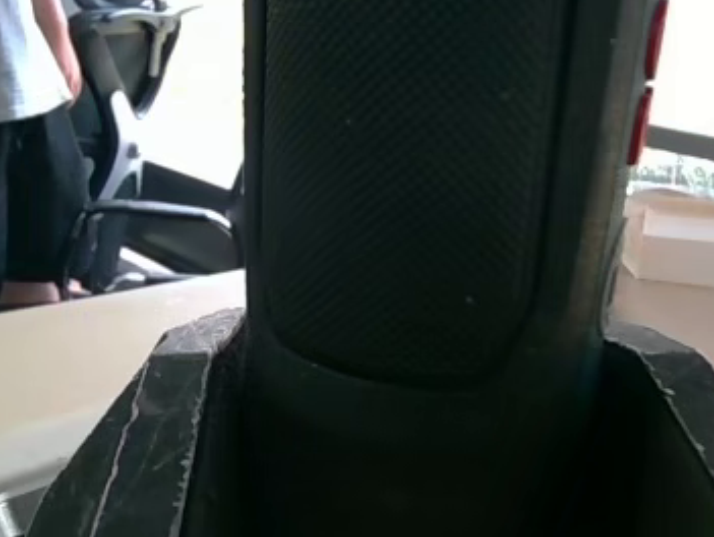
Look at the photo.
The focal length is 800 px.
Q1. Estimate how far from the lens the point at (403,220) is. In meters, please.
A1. About 0.061 meters.

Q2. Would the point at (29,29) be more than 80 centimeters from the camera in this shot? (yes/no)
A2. Yes.

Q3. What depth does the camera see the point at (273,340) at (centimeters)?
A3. Maybe 7.0 centimeters.

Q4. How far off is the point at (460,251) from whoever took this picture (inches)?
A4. Roughly 2.4 inches.

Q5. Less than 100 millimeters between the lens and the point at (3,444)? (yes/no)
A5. No.

